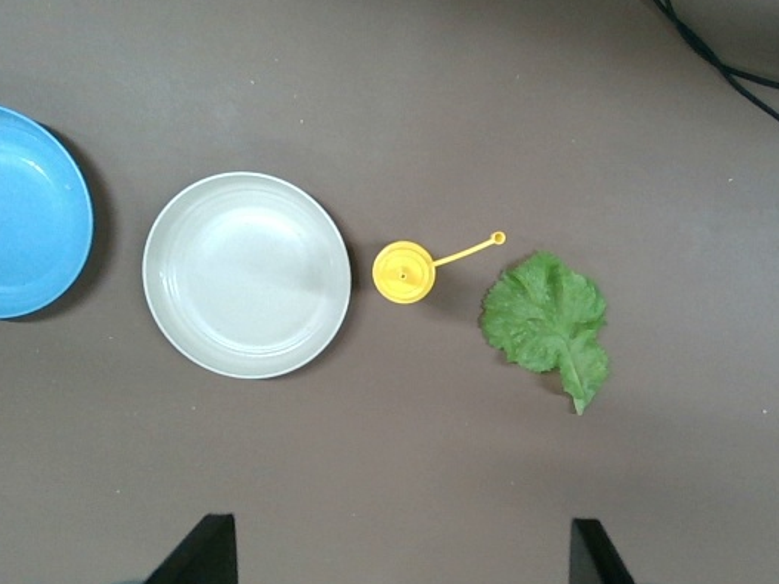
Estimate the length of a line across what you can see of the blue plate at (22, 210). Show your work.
True size ≈ 18.0 cm
Edge pixels: (31, 120), (31, 312)
Size in the image = 312 - 120 = 192 px
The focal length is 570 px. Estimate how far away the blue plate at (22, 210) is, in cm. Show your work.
Distance from the camera = focal length * true size / size in the image = 570 * 18.0 / 192 = 53.4 cm
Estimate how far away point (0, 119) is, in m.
0.52
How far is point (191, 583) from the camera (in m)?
0.12
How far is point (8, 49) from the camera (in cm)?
53.3
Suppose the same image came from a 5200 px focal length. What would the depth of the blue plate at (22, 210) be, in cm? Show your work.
Distance from the camera = focal length * true size / size in the image = 5200 * 18.0 / 192 = 487.5 cm
